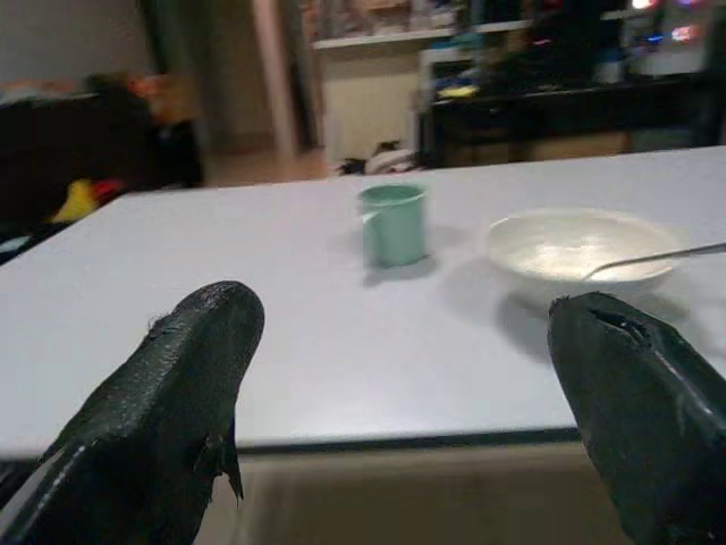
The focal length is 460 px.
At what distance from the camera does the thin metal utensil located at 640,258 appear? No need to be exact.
I'd say 39 cm.
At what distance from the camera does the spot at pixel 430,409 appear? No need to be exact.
I'd say 31 cm.
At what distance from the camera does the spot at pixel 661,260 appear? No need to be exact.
I'd say 38 cm.
